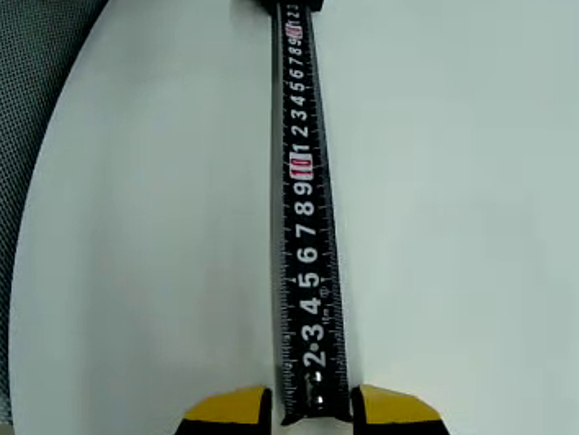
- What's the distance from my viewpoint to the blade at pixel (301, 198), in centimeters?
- Roughly 14.4 cm.
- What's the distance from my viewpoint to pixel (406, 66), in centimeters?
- Roughly 18.1 cm.
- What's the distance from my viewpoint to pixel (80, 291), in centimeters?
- Roughly 14.8 cm.
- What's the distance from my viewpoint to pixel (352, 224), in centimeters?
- Roughly 14.8 cm.
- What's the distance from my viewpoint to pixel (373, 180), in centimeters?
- Roughly 15.5 cm.
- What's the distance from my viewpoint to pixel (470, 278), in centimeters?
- Roughly 13.4 cm.
